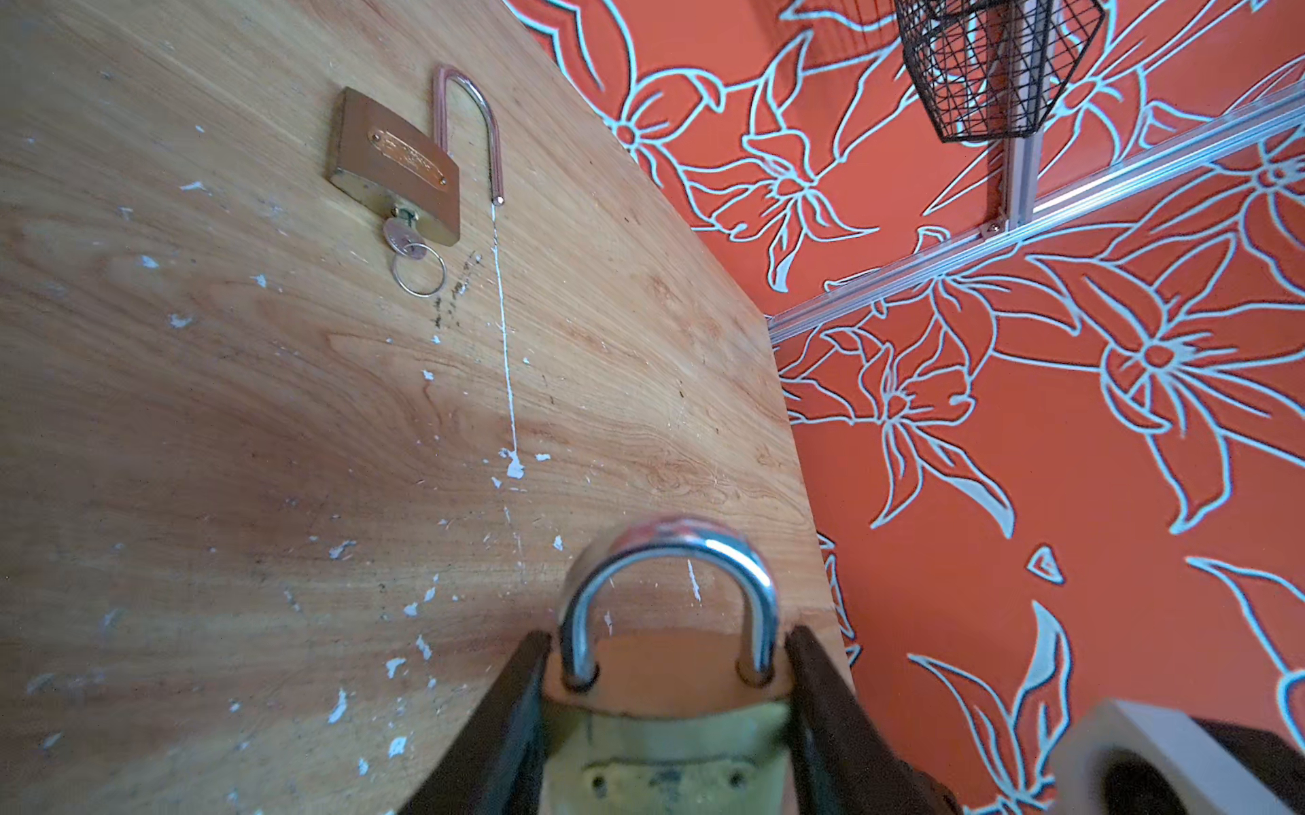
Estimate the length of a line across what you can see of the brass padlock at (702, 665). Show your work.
True size: about 4.3 cm
Edge pixels: (546, 665), (788, 665)
Apparent size = 788 - 546 = 242 px
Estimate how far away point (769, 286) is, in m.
0.78
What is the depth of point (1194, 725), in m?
0.10
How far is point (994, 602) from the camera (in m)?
0.59
